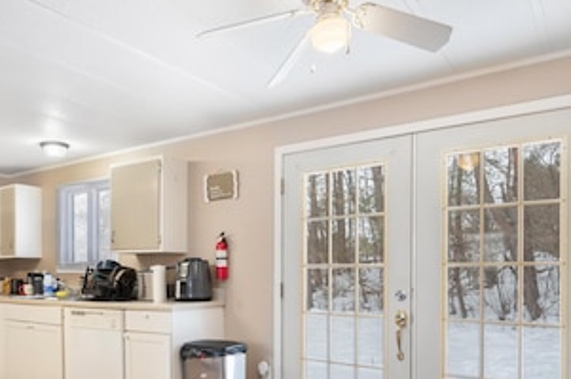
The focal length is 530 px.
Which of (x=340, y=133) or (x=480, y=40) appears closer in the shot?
(x=480, y=40)

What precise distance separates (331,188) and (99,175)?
8.20 feet

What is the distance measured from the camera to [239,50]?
113 inches

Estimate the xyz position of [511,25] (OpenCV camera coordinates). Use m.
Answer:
(1.03, -0.76, 2.86)

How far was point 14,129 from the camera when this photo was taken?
160 inches

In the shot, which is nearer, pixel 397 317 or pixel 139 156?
pixel 397 317

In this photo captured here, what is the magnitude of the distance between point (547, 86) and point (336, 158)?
123 centimetres

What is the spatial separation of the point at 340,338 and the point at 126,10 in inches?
96.8

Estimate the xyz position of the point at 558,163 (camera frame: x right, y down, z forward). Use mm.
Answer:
(1408, -109, 3149)

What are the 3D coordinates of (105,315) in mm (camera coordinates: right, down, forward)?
(-1423, 989, 3863)

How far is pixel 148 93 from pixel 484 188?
2123 millimetres

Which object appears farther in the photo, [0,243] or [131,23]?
[0,243]

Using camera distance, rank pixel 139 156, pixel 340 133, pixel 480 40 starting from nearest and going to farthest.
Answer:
pixel 480 40 < pixel 340 133 < pixel 139 156

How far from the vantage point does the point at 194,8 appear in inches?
93.9

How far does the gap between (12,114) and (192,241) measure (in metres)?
1.71

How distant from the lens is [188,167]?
441 centimetres

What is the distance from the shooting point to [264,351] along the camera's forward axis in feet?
12.6

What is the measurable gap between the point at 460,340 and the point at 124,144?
319 centimetres

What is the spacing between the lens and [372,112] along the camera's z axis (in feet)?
12.3

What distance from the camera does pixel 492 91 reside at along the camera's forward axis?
339 cm

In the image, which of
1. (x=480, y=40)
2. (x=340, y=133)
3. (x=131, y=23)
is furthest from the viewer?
(x=340, y=133)

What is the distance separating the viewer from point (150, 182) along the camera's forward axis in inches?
165

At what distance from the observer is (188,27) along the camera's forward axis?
8.41 ft
